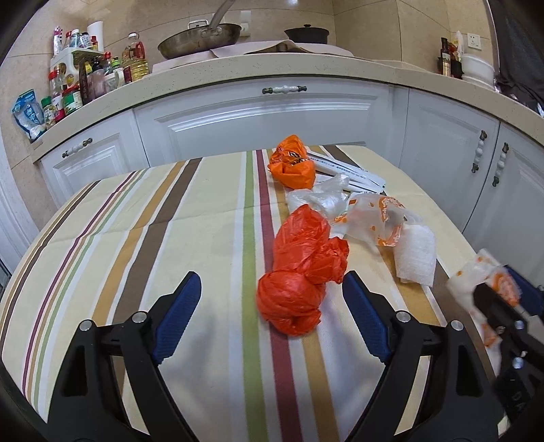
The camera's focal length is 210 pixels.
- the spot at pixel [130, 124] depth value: 40.3 cm
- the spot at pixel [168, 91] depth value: 38.5 cm
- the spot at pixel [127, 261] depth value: 19.5 cm
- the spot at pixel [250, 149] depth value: 55.8 cm
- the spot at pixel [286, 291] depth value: 11.9 cm
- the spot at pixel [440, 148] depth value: 45.6 cm
